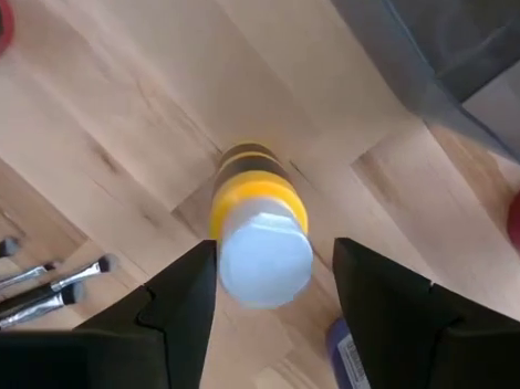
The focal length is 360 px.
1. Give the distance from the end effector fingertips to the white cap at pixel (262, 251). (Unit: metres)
roughly 0.013 m
